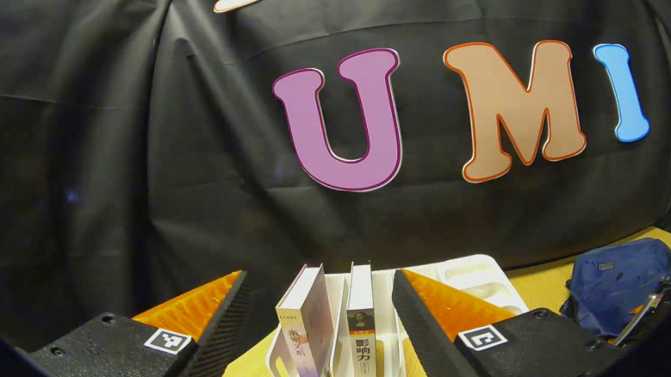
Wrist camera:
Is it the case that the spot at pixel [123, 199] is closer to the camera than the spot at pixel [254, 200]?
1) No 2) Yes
2)
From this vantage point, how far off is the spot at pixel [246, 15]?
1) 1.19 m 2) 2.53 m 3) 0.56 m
3)
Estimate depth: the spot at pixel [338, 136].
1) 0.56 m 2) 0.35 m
1)
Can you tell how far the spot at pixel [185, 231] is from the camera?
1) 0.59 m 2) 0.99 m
1)
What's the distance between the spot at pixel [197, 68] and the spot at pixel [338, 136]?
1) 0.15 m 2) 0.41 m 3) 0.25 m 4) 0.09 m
2)
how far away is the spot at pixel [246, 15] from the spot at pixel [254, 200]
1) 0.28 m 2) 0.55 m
2)
